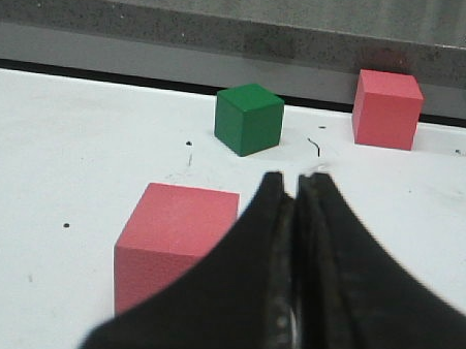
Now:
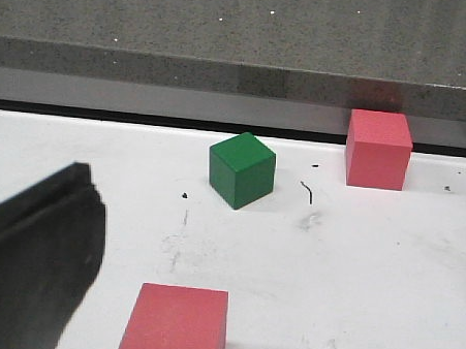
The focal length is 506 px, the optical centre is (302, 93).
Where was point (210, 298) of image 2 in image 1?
[219, 198]
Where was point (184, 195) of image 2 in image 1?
[188, 143]
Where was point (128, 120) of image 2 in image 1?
[131, 83]
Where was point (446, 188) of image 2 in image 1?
[457, 151]
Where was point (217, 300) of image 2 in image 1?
[227, 200]
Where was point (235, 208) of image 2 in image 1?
[241, 155]
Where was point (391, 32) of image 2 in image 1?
[397, 10]
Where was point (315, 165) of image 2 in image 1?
[322, 127]
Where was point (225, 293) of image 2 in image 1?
[236, 195]
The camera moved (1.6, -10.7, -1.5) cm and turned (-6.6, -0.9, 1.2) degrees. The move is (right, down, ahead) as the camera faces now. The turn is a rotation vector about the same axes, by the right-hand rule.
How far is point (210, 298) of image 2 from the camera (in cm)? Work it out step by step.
In image 1: (219, 198)
Lens distortion: small
With the camera's turn undone = (219, 198) rotated by (6.6, 0.9, -1.2) degrees = (230, 140)
Parallax in y = 140 - 298 = -158 px
Pixels from centre = 140 - 93 = 47 px
Depth = (focal length · move down - pixels from centre · move ahead) / parallax = (506 · (-10.7) - 47 · (-1.5)) / (-158) = (-5414.2 - (-70.5)) / (-158) = -5343.7 / (-158) = 33.8 cm
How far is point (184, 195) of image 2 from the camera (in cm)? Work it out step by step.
In image 1: (188, 143)
Lens distortion: small
With the camera's turn undone = (188, 143) rotated by (6.6, 0.9, -1.2) degrees = (197, 87)
Parallax in y = 87 - 195 = -108 px
Pixels from centre = 87 - 93 = -6 px
Depth = (focal length · move down - pixels from centre · move ahead) / parallax = (506 · (-10.7) - (-6) · (-1.5)) / (-108) = (-5414.2 - 9) / (-108) = -5423.2 / (-108) = 50.2 cm
